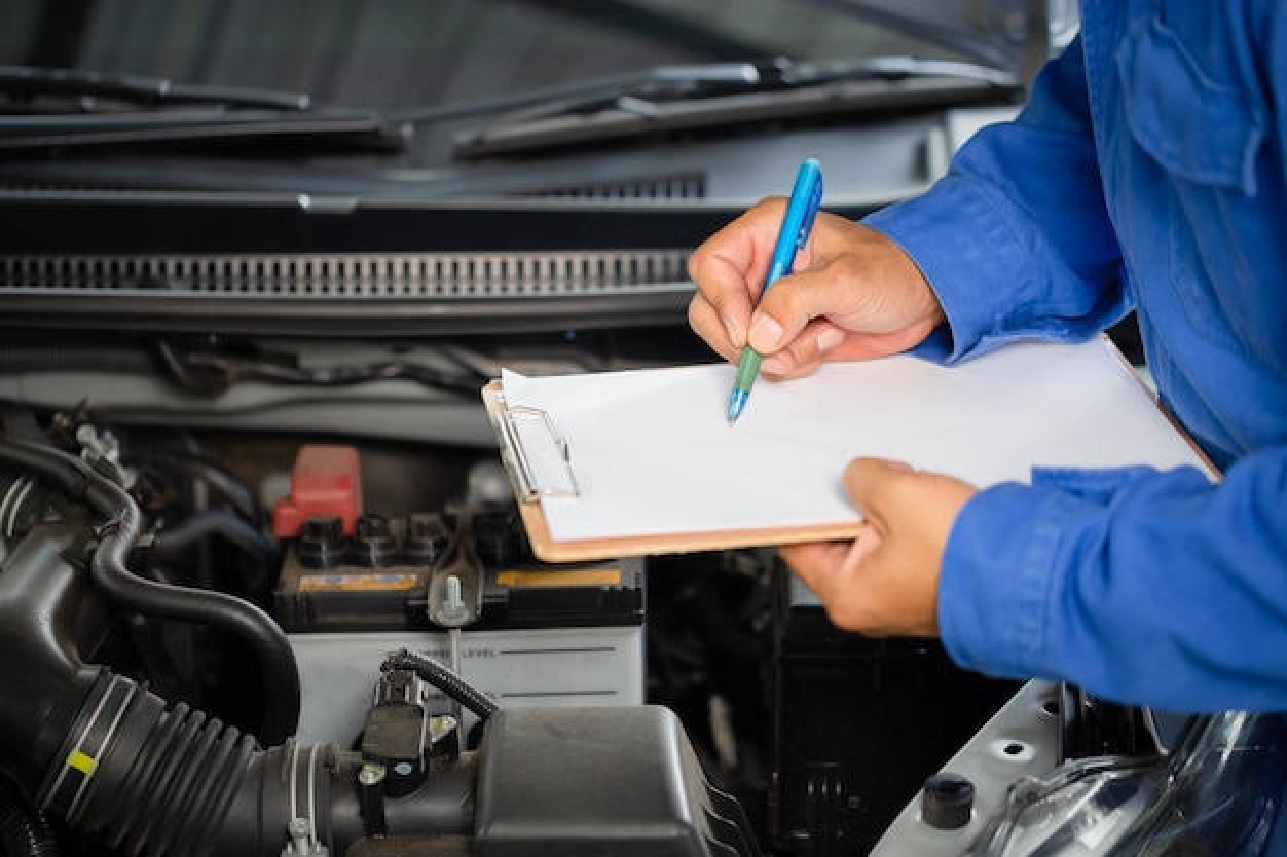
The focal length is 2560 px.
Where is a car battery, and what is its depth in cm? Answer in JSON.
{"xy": [496, 646], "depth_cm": 141.0}
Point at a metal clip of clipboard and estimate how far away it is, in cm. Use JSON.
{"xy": [523, 459], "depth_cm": 111.8}
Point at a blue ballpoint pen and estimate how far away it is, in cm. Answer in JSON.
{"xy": [782, 266], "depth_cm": 120.7}
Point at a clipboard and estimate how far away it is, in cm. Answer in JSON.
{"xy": [883, 424], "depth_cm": 117.7}
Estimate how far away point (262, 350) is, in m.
1.58
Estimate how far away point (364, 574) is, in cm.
142.3
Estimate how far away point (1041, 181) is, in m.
1.28
